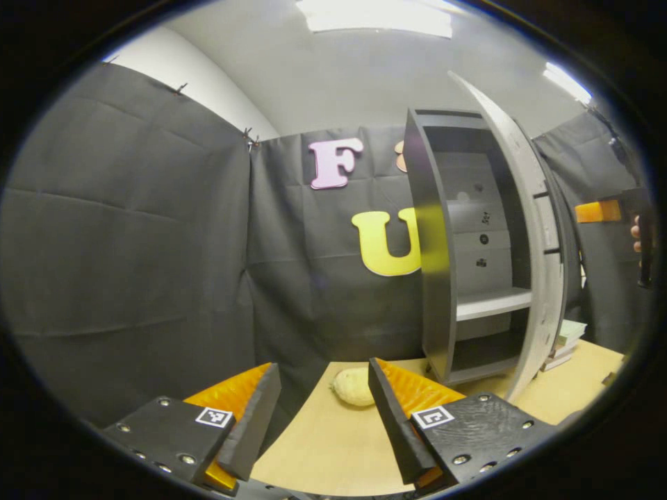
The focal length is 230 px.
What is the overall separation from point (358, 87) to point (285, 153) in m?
1.50

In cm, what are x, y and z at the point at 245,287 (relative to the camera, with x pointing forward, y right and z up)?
(91.9, -39.4, -19.3)

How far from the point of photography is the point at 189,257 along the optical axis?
2.150 feet

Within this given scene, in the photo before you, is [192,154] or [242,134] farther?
[242,134]

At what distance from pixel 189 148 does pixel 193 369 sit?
3.157 ft

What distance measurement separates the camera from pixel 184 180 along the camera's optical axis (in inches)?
25.76

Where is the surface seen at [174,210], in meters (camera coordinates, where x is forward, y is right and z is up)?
(0.610, -0.551, 0.158)

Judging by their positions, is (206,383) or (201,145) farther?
(201,145)

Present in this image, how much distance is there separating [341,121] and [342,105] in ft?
0.95

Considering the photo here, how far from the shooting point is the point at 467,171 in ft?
2.46

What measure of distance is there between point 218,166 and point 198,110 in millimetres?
363

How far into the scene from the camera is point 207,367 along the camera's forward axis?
1.949 feet

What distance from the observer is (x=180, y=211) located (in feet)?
2.09

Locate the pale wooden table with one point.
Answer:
(325, 444)

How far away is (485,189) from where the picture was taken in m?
0.73

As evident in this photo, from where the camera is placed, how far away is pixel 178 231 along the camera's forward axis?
2.042ft

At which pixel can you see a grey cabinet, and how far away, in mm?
(433,264), 601 mm

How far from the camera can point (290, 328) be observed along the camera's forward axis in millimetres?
931

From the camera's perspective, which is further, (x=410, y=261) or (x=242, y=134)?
(x=242, y=134)
